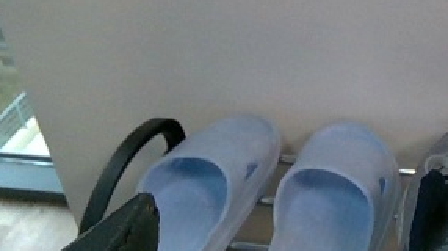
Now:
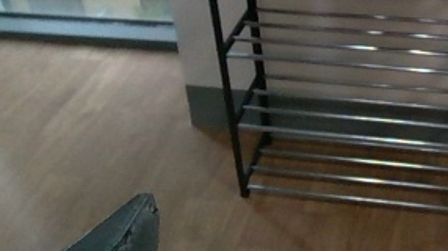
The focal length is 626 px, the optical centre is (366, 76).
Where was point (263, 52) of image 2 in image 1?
hidden
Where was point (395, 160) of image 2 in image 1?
hidden
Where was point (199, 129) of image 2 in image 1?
hidden
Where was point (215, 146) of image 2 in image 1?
hidden
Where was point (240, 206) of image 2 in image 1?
hidden
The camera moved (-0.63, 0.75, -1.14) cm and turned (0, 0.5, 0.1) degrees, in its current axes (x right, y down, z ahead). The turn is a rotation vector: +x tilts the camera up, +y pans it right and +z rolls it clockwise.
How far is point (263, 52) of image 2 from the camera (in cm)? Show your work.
In image 1: hidden, so can't triangulate
Depth by eye ≈ 136.0 cm
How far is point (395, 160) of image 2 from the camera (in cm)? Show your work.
In image 1: hidden, so can't triangulate
Depth by eye ≈ 137.2 cm
